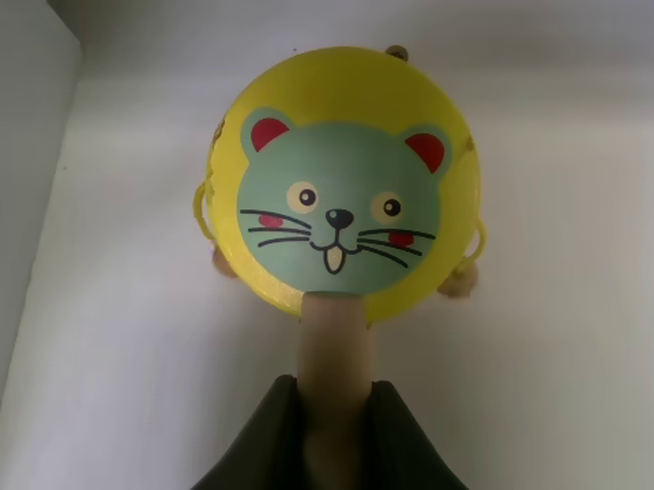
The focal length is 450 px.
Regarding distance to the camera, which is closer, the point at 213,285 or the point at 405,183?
the point at 405,183

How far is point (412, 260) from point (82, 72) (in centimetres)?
17.4

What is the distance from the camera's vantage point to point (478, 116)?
0.578 feet

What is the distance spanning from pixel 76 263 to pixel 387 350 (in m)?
0.120

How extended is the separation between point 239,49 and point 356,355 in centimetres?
15.5

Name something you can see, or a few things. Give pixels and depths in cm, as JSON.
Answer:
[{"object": "drum rattle", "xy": [339, 204], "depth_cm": 8.8}, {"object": "shelf floor", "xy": [639, 274], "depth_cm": 15.4}]

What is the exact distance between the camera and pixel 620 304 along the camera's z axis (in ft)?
0.495

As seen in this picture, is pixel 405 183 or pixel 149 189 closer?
pixel 405 183

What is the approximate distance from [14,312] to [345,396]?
123 millimetres

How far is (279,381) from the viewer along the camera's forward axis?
0.092 m

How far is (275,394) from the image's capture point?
0.284 ft

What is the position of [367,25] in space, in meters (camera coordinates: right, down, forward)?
(0.017, -0.095, 0.192)

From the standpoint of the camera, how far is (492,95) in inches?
7.03

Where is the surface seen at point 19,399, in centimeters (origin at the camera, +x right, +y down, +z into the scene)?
(-10.5, 5.3, 15.3)

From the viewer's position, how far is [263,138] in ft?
0.295

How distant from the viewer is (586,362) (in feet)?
0.480

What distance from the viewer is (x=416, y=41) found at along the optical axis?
18.9cm

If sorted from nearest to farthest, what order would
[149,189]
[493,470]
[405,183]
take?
[405,183] → [493,470] → [149,189]
